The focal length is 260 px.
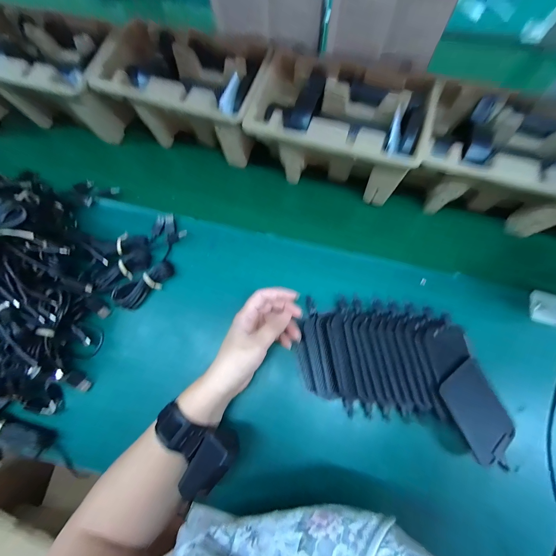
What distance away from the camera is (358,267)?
18.74 inches

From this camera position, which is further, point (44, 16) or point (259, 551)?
point (44, 16)

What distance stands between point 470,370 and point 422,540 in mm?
204

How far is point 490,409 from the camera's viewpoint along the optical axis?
0.319 meters

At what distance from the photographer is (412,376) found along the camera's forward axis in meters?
0.308

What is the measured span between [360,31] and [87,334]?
53.2 centimetres

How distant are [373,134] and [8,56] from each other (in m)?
0.526

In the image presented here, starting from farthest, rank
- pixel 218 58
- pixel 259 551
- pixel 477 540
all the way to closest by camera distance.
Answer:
pixel 218 58
pixel 477 540
pixel 259 551

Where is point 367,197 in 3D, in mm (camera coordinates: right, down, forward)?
(136, -123, 403)

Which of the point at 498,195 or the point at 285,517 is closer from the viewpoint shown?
the point at 285,517

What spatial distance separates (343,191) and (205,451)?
16.57 inches

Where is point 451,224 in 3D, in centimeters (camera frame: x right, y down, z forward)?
(27.0, -8.3, 41.0)

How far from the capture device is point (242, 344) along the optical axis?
0.902ft

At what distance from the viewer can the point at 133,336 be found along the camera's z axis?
0.366 metres

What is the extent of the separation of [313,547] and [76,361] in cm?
33.5

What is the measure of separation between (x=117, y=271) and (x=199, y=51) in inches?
13.78

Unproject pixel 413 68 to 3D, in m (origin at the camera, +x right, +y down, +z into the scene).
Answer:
(0.197, -0.304, 0.383)

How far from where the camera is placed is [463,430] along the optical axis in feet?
0.970

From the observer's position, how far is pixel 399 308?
1.112 feet

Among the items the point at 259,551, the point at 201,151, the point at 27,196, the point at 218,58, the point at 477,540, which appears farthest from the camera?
the point at 201,151

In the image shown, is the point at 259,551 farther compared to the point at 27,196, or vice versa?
the point at 27,196

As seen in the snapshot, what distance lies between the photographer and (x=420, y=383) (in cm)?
30.5

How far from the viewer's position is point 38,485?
0.731 metres
